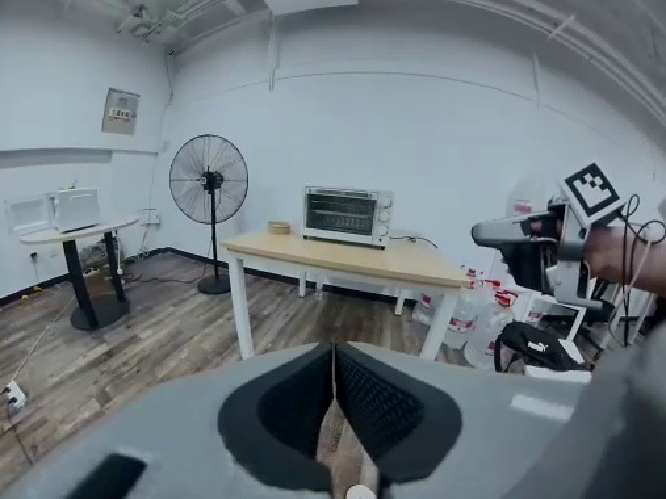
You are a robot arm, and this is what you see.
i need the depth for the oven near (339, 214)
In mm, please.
about 917 millimetres
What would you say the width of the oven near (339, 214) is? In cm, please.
about 23.3 centimetres
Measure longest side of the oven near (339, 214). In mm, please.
about 406 millimetres
